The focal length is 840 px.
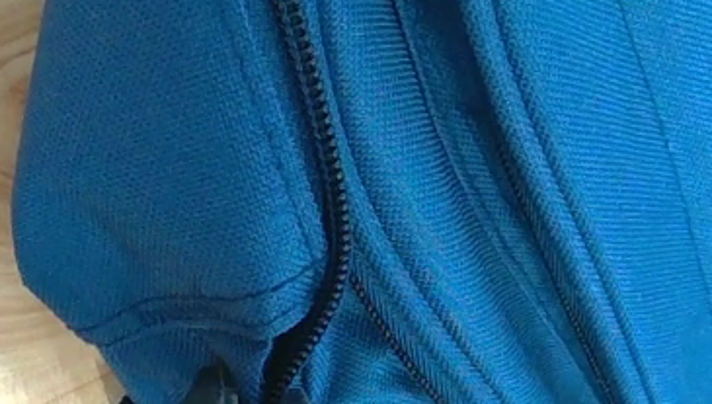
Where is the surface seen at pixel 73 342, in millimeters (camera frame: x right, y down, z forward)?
(-63, 31, 181)

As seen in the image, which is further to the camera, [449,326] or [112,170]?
[449,326]

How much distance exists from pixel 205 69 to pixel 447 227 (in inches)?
2.06

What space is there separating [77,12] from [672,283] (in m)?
0.126

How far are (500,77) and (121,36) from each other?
5.9 centimetres

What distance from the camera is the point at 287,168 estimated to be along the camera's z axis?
12.5cm

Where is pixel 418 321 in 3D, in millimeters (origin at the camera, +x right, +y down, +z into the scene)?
(11, 22, 153)

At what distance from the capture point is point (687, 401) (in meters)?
0.192

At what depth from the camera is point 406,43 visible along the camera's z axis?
138 mm

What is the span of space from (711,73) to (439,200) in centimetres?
5.9

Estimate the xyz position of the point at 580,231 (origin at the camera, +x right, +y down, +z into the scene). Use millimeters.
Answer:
(40, 6, 159)

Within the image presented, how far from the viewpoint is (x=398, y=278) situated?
0.148 metres

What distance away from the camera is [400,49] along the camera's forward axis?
0.137m

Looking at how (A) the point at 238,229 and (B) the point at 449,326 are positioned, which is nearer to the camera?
(A) the point at 238,229

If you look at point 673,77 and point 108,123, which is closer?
point 108,123

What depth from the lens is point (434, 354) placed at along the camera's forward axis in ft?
0.521

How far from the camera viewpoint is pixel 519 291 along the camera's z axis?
0.166 meters

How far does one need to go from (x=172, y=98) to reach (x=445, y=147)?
0.048 meters

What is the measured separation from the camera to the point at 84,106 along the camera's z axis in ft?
0.426

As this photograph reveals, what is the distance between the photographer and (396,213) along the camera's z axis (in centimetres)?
14.2

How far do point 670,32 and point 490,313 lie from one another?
0.059m
